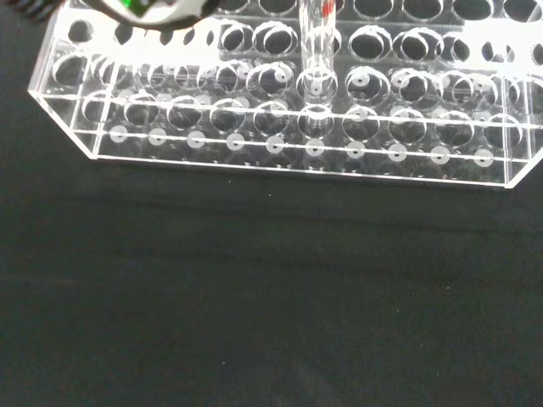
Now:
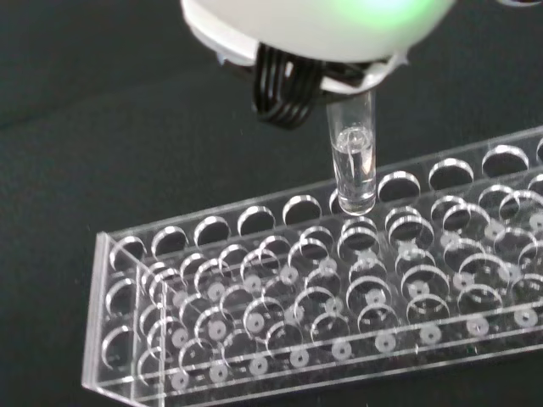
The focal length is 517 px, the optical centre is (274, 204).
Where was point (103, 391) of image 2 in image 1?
[47, 107]
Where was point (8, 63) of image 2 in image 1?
out of view
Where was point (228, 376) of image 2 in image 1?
[166, 140]
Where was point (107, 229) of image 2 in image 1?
out of view
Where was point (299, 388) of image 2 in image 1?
[227, 166]
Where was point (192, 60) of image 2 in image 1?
out of view
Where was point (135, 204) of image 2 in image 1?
out of view
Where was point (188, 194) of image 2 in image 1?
out of view
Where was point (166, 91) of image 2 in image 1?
out of view
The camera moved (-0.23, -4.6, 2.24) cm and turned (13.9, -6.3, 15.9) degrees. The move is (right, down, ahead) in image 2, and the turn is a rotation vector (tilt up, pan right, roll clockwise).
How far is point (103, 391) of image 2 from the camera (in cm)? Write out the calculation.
Match in image 1: (47, 107)
Lens distortion: small
Without the rotation = (47, 107) rotated by (-13.9, 6.3, -15.9) degrees = (112, 289)
Shift in y = 289 - 391 = -102 px
Pixels from centre = 289 - 204 = 85 px
Depth = (focal length * move down - pixels from centre * move ahead) / shift = (517 * (-4.6) - 85 * 2.24) / (-102) = (-2378.2 - 190.4) / (-102) = -2568.6 / (-102) = 25.2 cm
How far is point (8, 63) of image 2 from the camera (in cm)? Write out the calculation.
Match in image 1: out of view, so can't triangulate
Estimated depth: about 52.8 cm
